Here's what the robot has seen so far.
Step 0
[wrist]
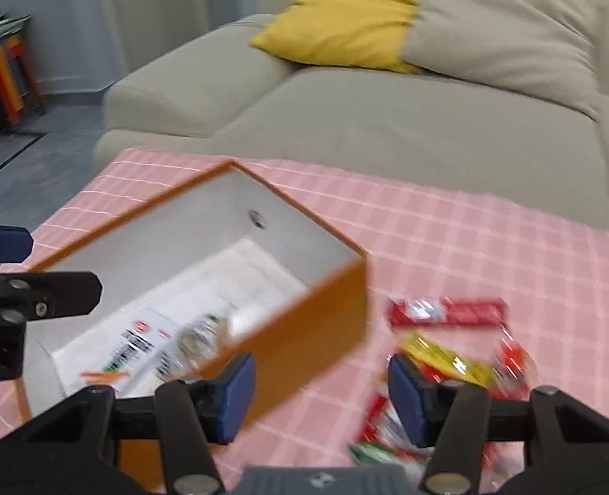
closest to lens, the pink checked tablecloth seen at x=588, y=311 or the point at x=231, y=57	pink checked tablecloth seen at x=588, y=311
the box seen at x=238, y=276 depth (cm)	48.2
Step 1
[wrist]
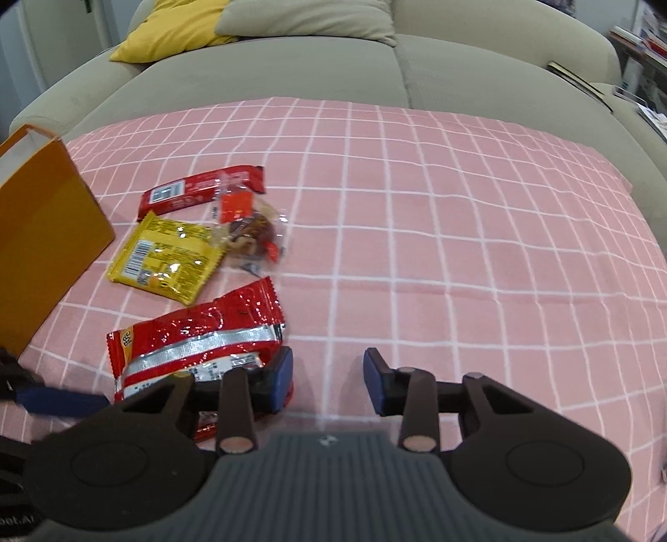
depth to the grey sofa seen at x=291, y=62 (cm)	46.9
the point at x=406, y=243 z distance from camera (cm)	22.4
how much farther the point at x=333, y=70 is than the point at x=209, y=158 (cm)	16.2
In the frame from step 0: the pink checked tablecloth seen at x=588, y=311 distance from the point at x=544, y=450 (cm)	42.9
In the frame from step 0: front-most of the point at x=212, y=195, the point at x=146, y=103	point at x=212, y=195
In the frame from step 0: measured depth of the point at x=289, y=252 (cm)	45.4
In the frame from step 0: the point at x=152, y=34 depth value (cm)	229.2
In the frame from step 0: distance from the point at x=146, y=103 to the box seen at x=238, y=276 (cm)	53.3
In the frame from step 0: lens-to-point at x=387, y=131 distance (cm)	68.9
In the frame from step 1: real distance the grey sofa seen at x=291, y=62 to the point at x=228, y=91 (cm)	14.7
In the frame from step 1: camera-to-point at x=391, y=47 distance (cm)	58.1
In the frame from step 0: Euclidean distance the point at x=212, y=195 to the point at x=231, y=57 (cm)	60.5
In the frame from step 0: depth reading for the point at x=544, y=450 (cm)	6.0
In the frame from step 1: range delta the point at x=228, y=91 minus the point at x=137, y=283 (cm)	21.5
